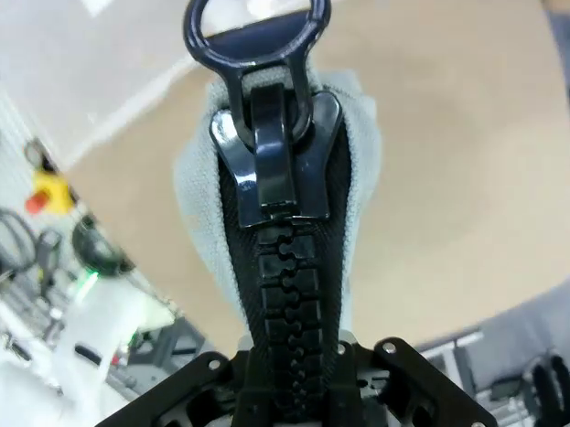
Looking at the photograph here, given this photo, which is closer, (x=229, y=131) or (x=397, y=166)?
(x=229, y=131)

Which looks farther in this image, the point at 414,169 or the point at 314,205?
the point at 414,169

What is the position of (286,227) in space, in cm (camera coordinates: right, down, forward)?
(0.0, 0.3, 7.3)

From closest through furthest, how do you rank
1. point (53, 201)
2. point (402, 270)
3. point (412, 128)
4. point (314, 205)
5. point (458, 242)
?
point (314, 205) < point (412, 128) < point (458, 242) < point (402, 270) < point (53, 201)

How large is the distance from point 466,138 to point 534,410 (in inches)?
108.57

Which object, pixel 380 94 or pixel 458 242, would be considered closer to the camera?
pixel 380 94

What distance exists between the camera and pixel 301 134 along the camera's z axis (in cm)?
7.6

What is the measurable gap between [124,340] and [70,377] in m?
0.159

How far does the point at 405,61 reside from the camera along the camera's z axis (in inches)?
10.63

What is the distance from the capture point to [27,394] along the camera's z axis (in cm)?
35.8

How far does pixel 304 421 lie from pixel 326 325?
29mm

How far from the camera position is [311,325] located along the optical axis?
7.5cm

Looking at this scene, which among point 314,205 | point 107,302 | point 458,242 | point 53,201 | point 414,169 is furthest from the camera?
point 107,302

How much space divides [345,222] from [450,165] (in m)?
0.292

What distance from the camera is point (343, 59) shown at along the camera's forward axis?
0.276 meters

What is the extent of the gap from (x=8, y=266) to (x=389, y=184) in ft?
3.149

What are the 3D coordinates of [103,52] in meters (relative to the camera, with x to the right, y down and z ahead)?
(-0.190, -0.170, 0.285)

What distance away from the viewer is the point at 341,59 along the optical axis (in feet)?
0.907

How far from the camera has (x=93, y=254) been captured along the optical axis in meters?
0.587

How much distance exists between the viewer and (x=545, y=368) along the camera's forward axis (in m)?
1.773

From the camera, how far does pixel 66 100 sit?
31.2 centimetres

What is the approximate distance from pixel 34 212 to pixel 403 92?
0.574 meters

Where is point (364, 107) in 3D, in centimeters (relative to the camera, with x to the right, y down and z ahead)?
(2.3, -3.1, 9.1)
